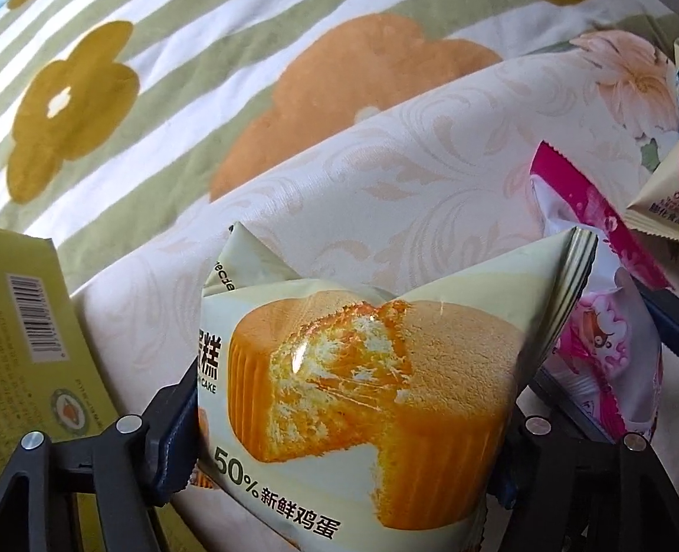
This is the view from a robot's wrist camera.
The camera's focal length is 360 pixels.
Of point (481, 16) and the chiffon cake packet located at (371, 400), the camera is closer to the chiffon cake packet located at (371, 400).
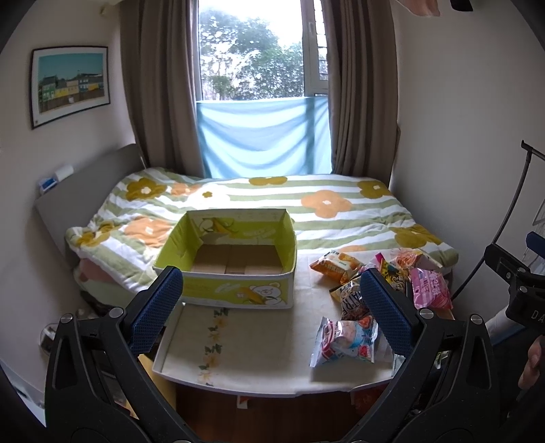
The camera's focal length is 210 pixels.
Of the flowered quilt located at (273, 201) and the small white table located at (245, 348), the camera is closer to the small white table.
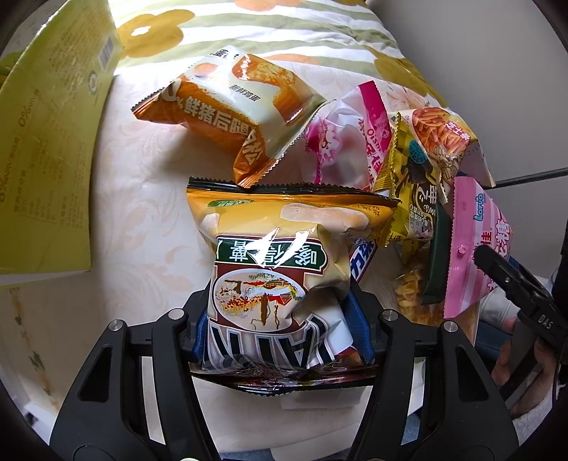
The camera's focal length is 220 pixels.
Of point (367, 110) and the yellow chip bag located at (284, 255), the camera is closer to the yellow chip bag located at (284, 255).
